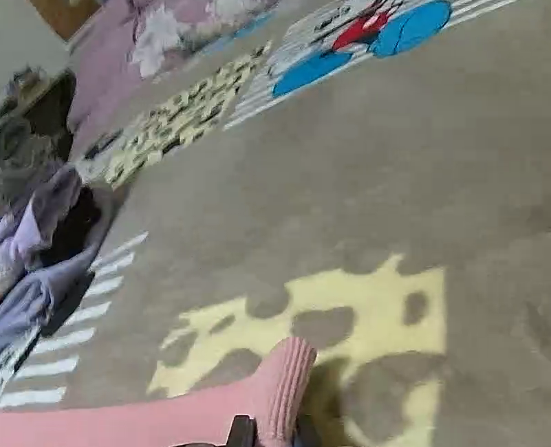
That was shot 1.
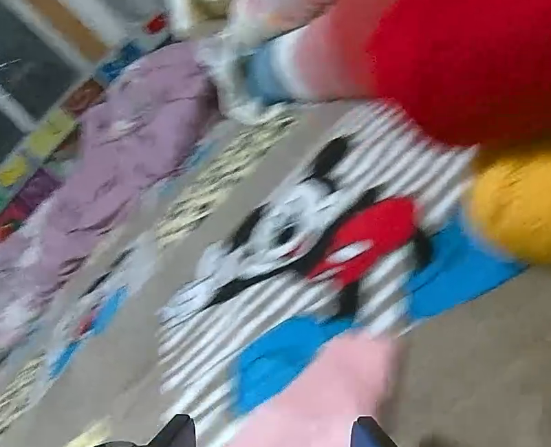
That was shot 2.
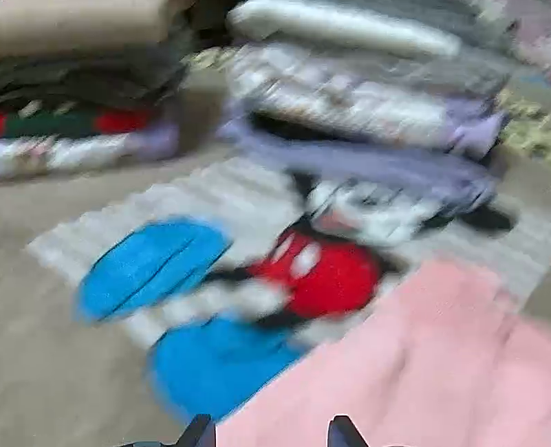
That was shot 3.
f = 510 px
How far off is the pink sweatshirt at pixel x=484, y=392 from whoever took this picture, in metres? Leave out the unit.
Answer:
0.223
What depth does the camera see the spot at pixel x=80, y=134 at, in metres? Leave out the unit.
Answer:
0.459
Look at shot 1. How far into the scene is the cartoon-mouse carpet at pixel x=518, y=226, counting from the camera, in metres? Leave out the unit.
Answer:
0.168
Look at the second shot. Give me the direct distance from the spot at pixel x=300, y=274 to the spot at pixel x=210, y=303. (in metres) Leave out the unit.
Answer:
0.107
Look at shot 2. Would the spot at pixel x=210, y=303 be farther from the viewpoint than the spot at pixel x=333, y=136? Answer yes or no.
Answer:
no
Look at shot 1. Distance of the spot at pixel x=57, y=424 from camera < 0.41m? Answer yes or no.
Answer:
yes
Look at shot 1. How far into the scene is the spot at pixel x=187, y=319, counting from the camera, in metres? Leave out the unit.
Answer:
0.250
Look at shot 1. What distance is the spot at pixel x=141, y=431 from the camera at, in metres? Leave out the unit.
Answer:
0.175
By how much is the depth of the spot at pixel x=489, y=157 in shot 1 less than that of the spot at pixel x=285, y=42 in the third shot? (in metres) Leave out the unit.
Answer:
0.243
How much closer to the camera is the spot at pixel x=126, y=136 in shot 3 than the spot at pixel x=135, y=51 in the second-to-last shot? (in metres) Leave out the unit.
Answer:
1.138
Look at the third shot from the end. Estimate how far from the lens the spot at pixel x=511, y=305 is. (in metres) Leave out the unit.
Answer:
0.144
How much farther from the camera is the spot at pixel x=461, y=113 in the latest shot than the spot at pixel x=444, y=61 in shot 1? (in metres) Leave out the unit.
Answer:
0.095
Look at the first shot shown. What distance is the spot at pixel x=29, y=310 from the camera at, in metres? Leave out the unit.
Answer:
0.383
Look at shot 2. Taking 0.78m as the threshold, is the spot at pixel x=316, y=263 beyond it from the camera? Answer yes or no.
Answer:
no
